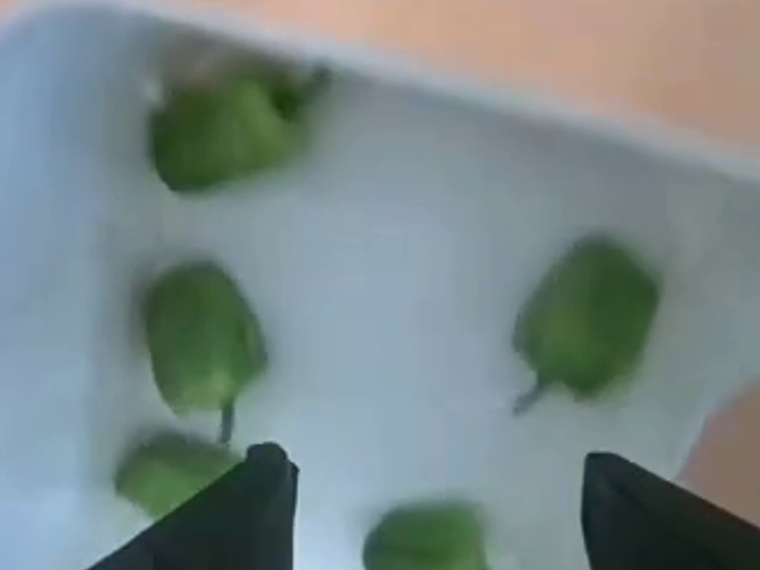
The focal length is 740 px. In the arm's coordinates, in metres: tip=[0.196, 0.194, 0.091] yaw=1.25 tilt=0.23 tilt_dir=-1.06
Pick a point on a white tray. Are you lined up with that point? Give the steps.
White tray: pixel (390, 243)
Where the gripper would land: (478, 230)
Error right in the picture ~ -0.022 m
Error up in the picture ~ -0.005 m
Picture right, in the arm's axes = (cos(yaw), sin(yaw)) = (cos(1.25), sin(1.25)) = (0.315, 0.949)
Picture up, in the arm's axes = (-sin(yaw), cos(yaw)) = (-0.949, 0.315)
Move = error right * picture right + error up * picture up = -0.022 * (0.315, 0.949) + (-0.005) * (-0.949, 0.315) = (-0.002, -0.022) m
New position = tip + move = (0.196, 0.194) + (-0.002, -0.022) = (0.194, 0.172) m
Distance to move = sqrt((-0.002)**2 + (-0.022)**2) = 0.022 m
Lined up (within 0.02 m)? 0.022 >= 0.02, so no
